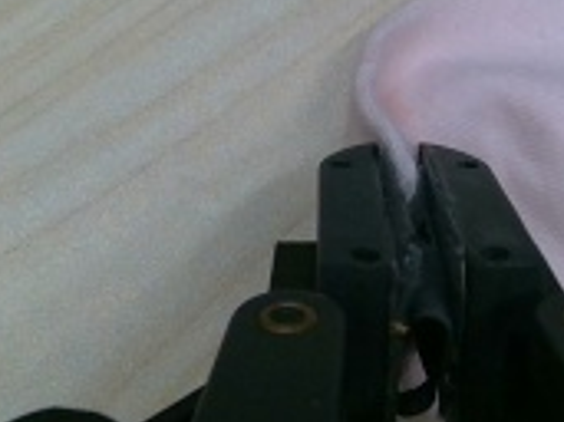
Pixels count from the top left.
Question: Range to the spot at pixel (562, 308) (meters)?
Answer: around 0.070 m

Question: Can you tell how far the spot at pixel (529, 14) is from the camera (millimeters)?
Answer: around 102 mm

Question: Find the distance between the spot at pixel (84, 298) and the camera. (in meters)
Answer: around 0.115 m

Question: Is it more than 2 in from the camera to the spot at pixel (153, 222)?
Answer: yes

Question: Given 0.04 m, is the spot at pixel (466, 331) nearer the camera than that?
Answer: no

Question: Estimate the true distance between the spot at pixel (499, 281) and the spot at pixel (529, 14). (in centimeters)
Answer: around 4.8 cm

